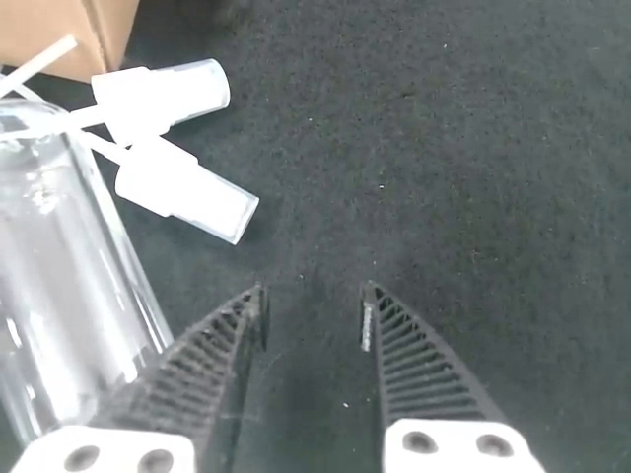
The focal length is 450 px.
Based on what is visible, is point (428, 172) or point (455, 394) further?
point (428, 172)

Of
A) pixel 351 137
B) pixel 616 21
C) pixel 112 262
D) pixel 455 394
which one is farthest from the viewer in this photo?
pixel 616 21

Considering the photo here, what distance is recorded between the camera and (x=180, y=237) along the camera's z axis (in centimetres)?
15.9

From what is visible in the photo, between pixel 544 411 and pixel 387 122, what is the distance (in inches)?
5.15

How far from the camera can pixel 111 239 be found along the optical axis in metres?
0.15

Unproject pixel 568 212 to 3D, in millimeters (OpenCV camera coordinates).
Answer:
(114, -8, 199)

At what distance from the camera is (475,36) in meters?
0.21

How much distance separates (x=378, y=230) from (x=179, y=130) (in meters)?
0.09

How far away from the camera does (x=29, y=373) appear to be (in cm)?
13.3

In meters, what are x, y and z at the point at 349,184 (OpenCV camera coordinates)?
(0.016, -0.019, 0.179)

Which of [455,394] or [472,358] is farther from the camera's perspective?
[472,358]

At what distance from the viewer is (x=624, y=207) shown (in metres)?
0.21

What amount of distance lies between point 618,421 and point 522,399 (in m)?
0.05

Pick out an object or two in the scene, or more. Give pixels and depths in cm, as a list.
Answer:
- bottle [58, 285]: 13.9 cm

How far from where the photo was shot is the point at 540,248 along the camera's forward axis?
0.19 m

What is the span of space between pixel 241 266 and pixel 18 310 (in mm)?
69

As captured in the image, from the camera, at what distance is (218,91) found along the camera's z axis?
0.17 m

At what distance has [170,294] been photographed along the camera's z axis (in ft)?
0.51
